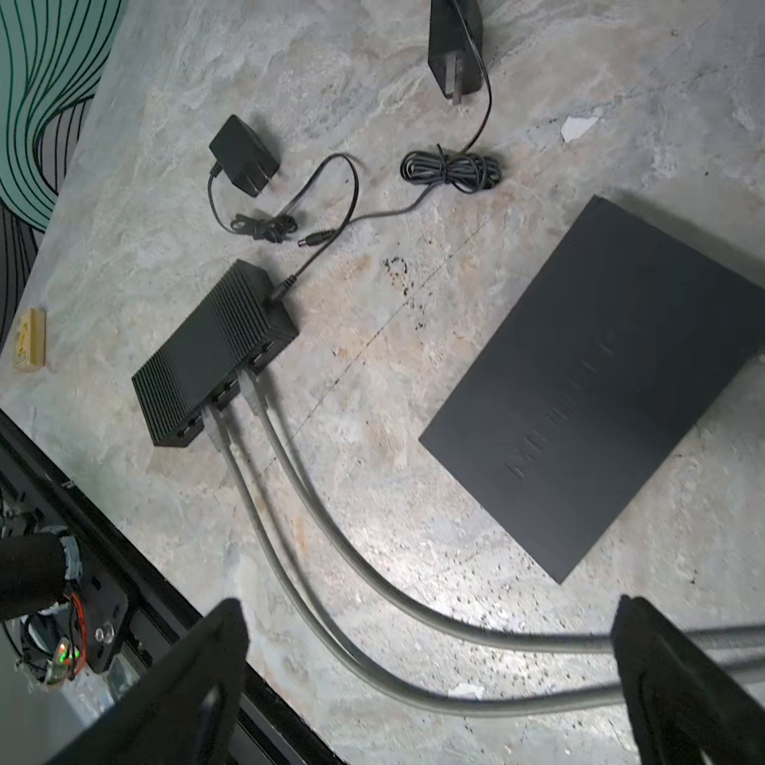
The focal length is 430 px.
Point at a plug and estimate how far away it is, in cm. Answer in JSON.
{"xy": [452, 57], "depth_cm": 26.8}
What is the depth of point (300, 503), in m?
0.307
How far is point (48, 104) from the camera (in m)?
0.504
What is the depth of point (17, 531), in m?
0.412
